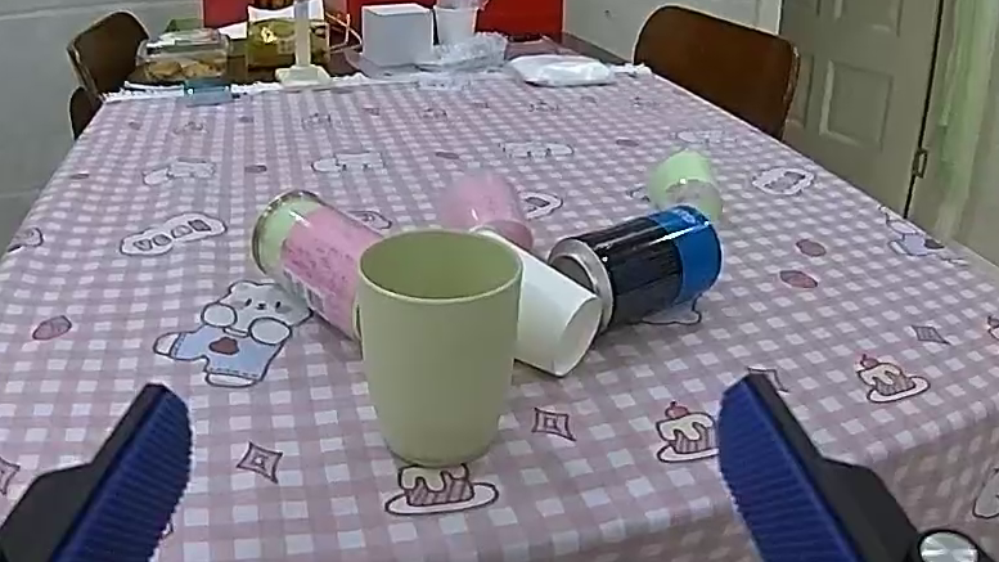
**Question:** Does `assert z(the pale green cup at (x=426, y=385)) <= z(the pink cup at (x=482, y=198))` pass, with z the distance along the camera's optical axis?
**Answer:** yes

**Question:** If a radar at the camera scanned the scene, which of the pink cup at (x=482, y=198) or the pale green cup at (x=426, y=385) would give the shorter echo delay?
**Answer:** the pale green cup

